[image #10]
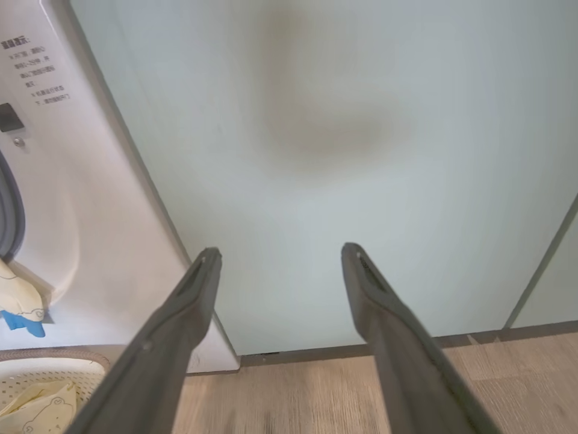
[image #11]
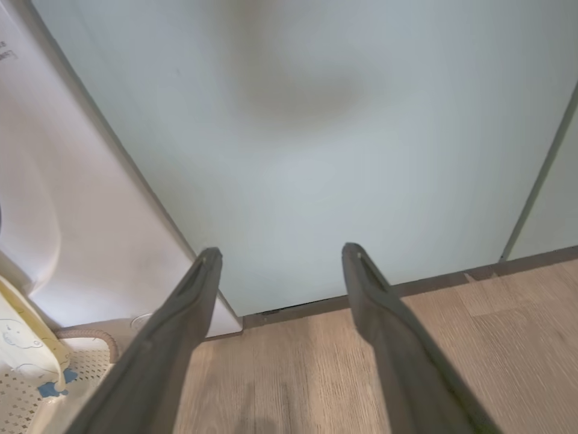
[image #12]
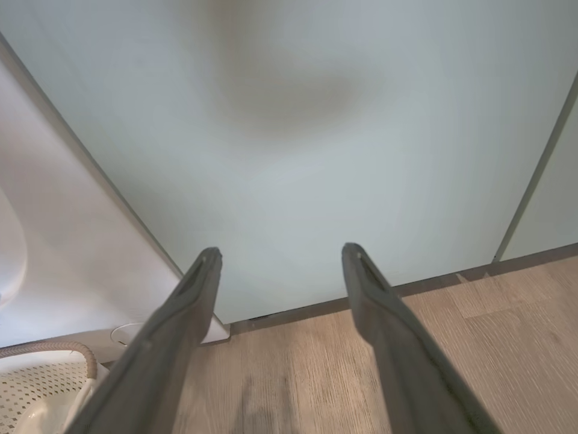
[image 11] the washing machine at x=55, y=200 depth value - 28.1 cm
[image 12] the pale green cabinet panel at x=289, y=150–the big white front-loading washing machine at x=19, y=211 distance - 25.2 cm
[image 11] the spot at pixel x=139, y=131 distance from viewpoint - 24.4 cm
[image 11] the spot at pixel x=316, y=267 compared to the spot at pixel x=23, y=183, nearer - the spot at pixel x=23, y=183
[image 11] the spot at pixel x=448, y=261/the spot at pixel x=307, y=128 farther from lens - the spot at pixel x=448, y=261
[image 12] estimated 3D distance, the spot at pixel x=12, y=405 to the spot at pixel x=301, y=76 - 69.9 cm
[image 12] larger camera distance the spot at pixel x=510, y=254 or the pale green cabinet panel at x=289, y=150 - the spot at pixel x=510, y=254
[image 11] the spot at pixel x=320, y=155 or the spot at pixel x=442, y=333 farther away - the spot at pixel x=442, y=333
